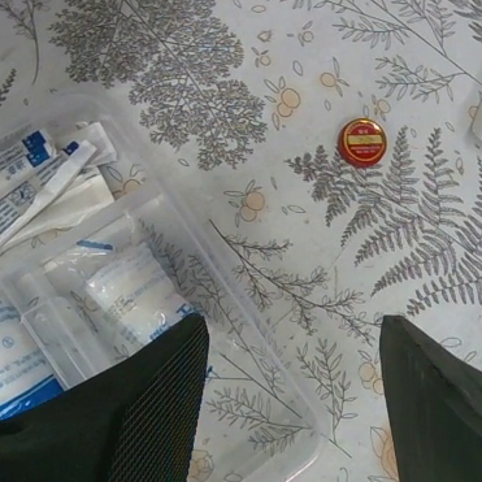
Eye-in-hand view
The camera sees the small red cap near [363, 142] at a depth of 30 centimeters.
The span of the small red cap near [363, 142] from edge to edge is 3 centimeters.
